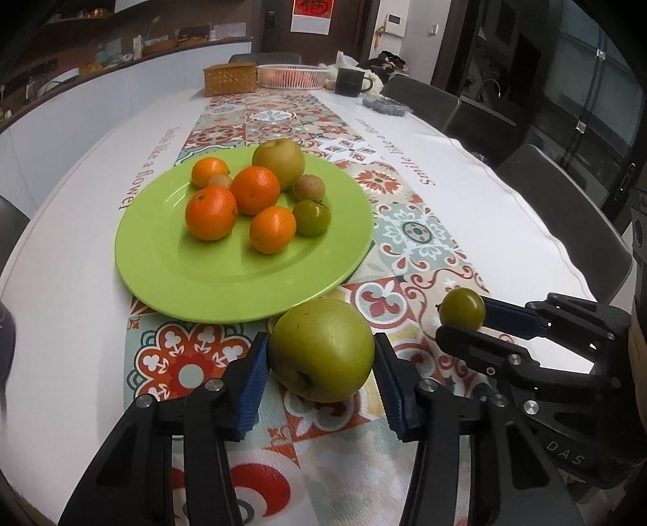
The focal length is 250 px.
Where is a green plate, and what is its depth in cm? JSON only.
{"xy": [187, 278], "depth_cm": 14.6}
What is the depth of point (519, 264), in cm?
22.3
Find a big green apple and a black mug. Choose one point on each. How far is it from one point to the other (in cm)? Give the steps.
Big green apple: pixel (322, 346), depth ≈ 9.1 cm
Black mug: pixel (349, 83), depth ≈ 59.5 cm
Difference in the image plane ≈ 62.4 cm
Depth difference = 59.5 - 9.1 = 50.4 cm
Distance = sqrt(difference in the image plane^2 + depth difference^2) = sqrt(62.4^2 + 50.4^2) = 80.2 cm
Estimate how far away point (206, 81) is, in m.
0.50
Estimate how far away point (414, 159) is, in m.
0.34
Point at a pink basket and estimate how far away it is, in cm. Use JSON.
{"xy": [273, 75], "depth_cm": 59.1}
